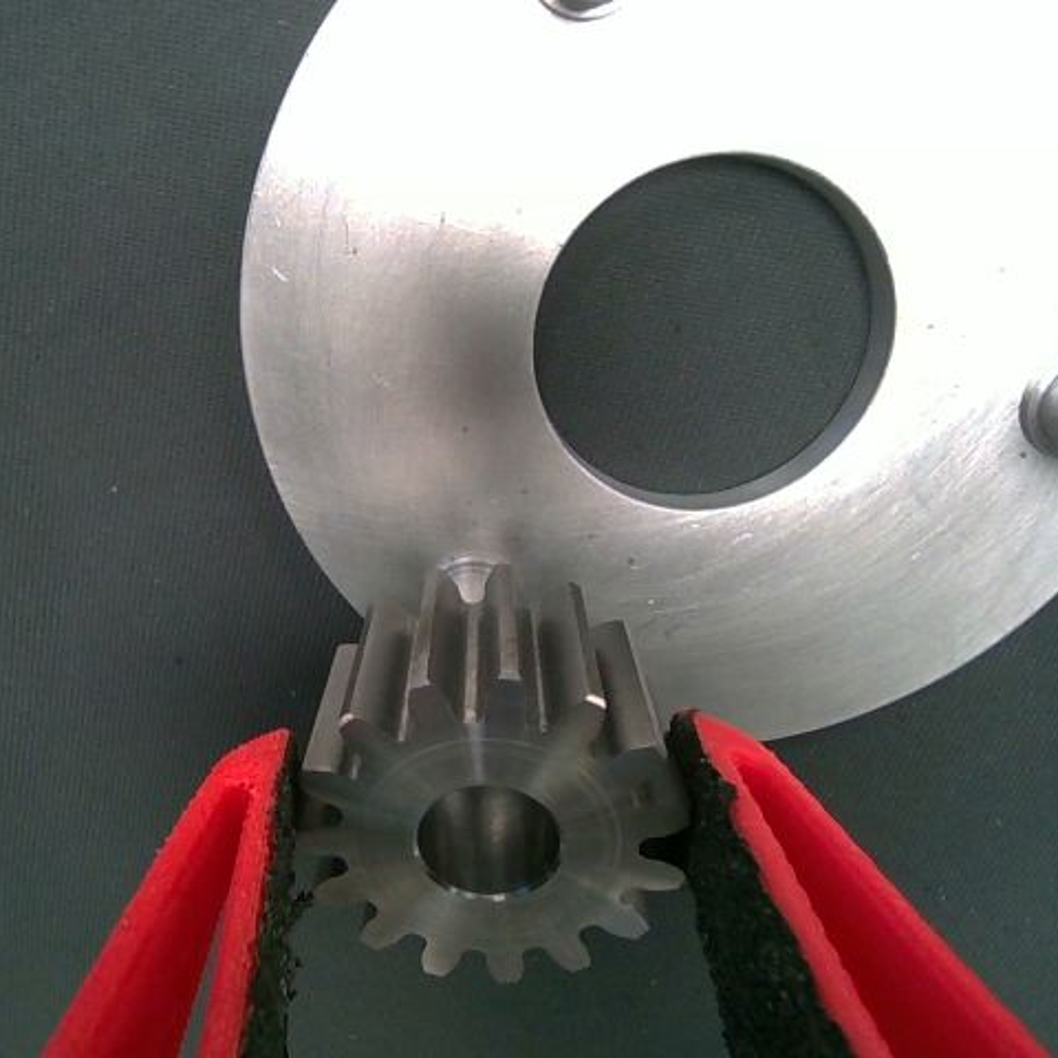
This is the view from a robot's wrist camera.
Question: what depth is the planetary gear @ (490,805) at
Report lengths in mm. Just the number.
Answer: 93

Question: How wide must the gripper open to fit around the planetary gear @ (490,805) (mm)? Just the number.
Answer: 38

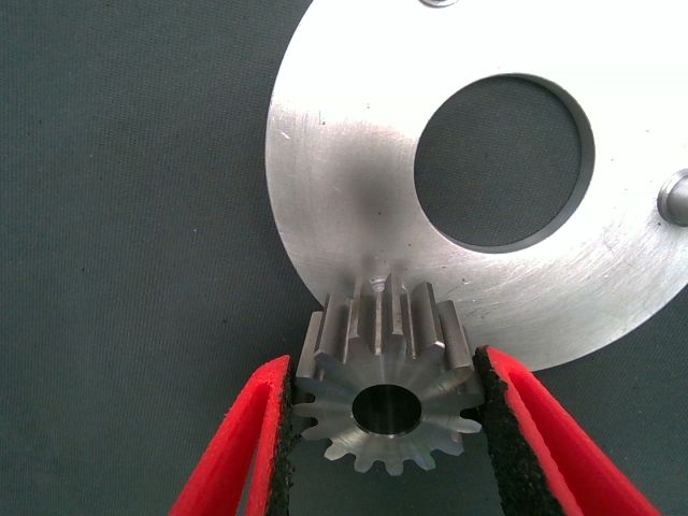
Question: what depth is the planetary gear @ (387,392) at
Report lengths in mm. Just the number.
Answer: 94

